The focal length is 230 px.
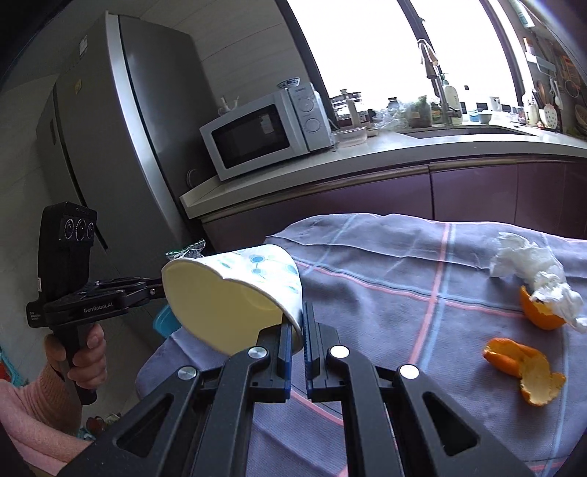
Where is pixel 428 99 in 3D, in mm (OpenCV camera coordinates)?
(595, -689, 696)

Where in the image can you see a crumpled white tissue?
(532, 271)

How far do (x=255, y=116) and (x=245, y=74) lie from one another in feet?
1.611

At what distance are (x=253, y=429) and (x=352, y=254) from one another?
0.245 metres

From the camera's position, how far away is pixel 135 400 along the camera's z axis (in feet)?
3.411

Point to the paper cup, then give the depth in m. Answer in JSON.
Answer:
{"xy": [238, 293], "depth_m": 0.143}

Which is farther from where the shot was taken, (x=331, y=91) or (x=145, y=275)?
(x=331, y=91)

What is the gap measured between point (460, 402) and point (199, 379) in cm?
18.1

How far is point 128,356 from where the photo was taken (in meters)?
1.124

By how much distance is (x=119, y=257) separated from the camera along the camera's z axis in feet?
2.551

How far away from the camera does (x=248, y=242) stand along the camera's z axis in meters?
0.723

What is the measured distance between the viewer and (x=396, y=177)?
52.0cm

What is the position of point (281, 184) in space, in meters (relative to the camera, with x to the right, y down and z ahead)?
(-0.037, -0.190, 0.590)

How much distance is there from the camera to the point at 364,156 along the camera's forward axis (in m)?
0.508

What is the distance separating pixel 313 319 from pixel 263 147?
0.759 meters

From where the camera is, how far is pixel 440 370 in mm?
141

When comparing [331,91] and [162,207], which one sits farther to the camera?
[331,91]

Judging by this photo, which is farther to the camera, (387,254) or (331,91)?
(331,91)

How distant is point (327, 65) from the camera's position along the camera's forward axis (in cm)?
87.3
